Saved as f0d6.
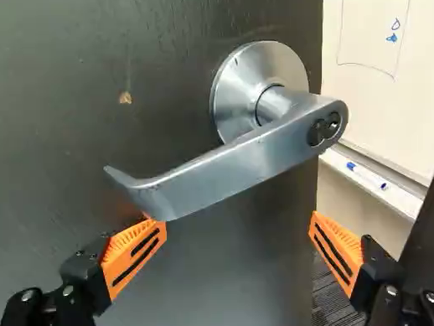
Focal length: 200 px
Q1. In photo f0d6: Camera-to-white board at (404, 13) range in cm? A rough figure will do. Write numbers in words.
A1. Forty centimetres

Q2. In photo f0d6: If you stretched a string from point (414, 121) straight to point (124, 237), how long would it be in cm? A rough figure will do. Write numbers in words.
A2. Sixty-two centimetres

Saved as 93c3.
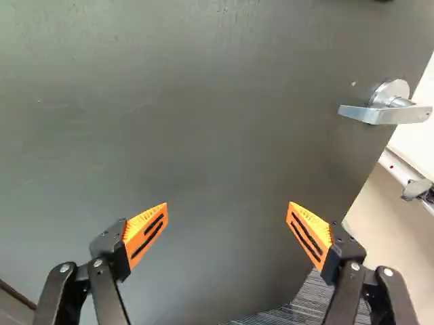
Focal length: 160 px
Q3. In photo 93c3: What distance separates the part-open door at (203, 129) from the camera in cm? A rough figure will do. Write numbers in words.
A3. Twenty-five centimetres

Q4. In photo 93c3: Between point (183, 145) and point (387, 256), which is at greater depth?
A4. Point (387, 256)

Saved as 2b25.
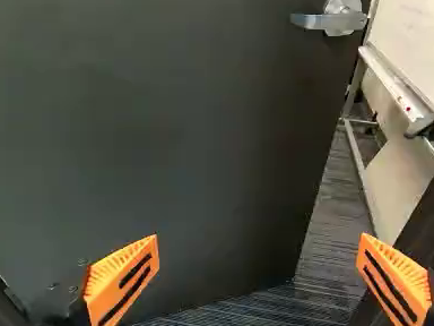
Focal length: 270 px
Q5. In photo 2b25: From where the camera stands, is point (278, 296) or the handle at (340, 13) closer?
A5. The handle at (340, 13)

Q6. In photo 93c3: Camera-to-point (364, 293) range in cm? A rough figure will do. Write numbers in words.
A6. Ten centimetres

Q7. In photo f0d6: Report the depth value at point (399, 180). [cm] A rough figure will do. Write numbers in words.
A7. Forty-nine centimetres

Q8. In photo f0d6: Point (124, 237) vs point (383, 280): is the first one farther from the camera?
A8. Yes

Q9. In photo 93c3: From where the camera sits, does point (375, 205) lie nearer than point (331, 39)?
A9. No

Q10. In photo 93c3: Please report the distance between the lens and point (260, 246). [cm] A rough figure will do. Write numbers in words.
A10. Forty-seven centimetres

